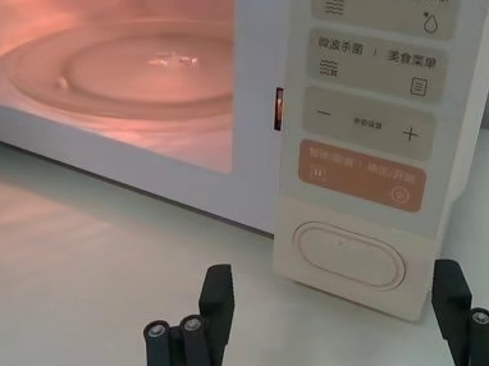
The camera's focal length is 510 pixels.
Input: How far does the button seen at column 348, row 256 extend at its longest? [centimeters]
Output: It comes to about 5.8 cm.
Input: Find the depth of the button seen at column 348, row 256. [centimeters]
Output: Its depth is about 25.2 cm.
